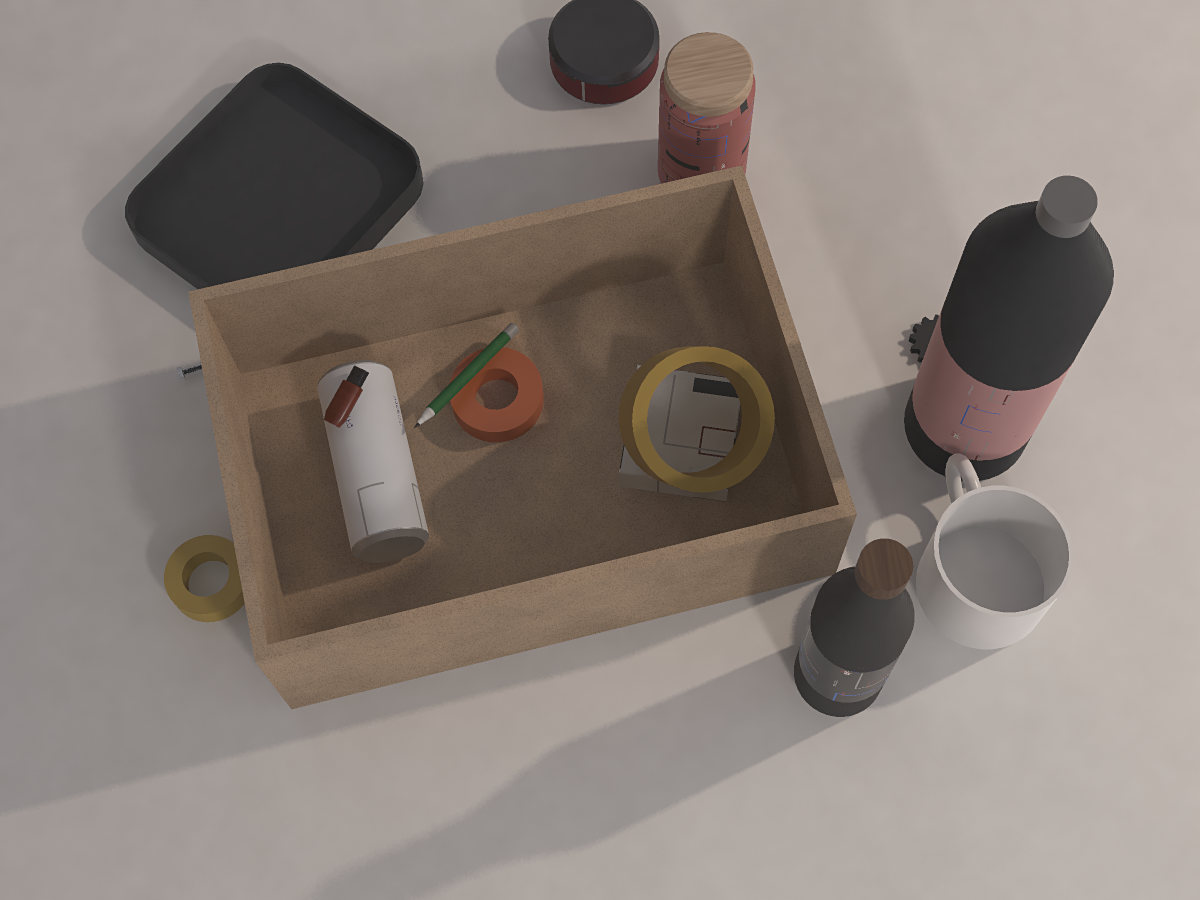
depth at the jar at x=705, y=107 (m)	1.2
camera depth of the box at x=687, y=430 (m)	1.2
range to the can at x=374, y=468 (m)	1.2
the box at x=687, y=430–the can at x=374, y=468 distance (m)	0.2
